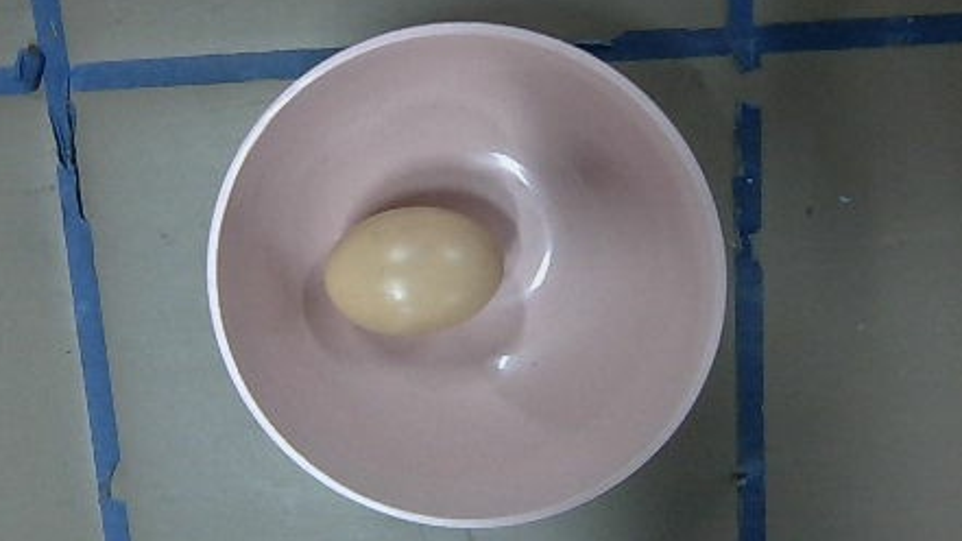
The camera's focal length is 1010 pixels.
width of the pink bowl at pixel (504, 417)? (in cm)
About 14.7 cm
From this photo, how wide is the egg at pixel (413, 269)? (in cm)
About 4.1 cm
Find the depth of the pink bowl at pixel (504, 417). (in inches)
About 13.1 in
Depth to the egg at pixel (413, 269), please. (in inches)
About 12.6 in
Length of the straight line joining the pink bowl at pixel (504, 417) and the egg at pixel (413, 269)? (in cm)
About 5.9 cm
